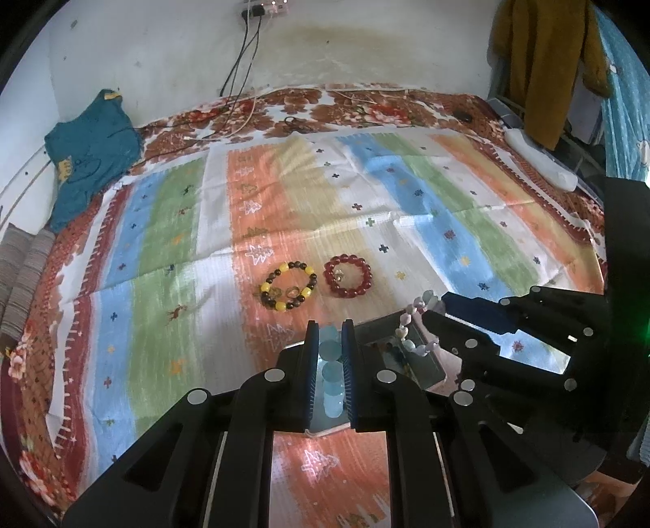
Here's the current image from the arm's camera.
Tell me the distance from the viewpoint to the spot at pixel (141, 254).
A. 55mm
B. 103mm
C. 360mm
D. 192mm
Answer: C.
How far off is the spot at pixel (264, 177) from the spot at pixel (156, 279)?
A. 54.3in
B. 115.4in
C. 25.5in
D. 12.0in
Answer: D.
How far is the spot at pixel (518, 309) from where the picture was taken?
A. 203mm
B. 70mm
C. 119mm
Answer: C.
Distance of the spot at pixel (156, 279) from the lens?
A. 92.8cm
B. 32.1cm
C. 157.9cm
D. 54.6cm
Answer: B.
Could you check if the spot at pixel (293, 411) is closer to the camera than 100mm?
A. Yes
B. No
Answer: A.
